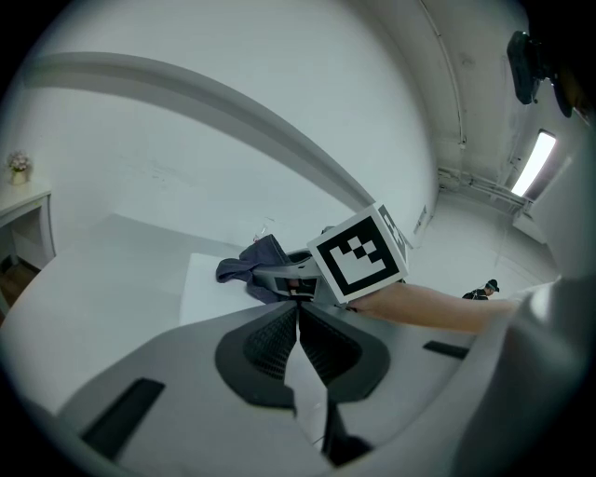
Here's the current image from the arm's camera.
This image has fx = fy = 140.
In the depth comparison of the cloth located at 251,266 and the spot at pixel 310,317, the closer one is the spot at pixel 310,317.
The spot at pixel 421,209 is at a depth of 2079 mm.
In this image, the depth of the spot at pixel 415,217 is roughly 2054 mm.
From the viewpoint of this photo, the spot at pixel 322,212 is 1098 mm away.
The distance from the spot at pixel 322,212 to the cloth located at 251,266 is 968 mm.
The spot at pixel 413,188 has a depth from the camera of 1570 mm.
